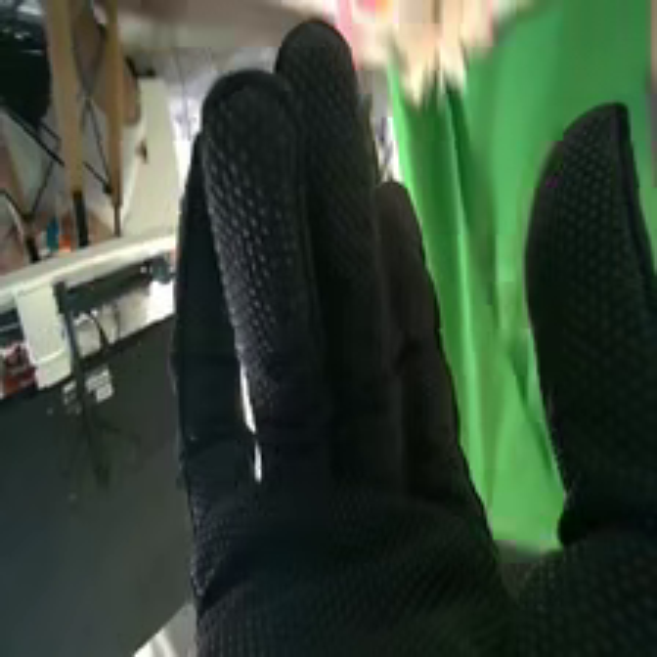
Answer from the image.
Of pixel (464, 371) and pixel (558, 98), the camera is farther from pixel (464, 371).
Measured point to point, pixel (558, 98) and pixel (497, 291) are 16 in apart.
The camera sees pixel (57, 65) at a depth of 23 in.
The camera is separated from pixel (497, 291) by 49 in.
